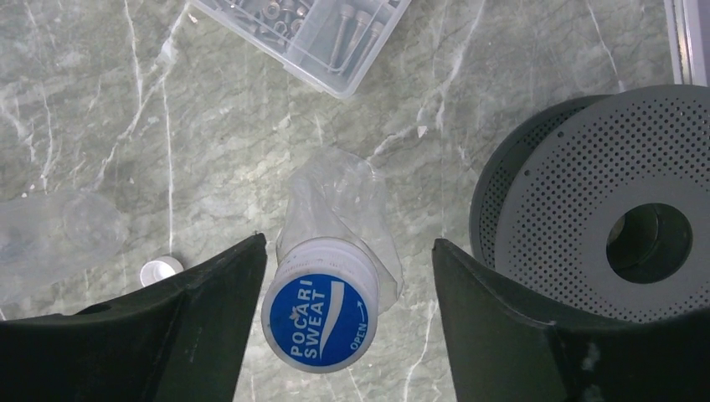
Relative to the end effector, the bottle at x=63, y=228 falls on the left.
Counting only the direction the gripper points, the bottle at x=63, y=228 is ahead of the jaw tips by 97 mm.
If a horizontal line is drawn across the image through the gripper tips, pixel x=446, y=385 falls below it.
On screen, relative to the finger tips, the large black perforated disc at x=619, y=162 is higher.
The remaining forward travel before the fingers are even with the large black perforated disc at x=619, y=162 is 79 mm.
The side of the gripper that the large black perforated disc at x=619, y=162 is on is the right.
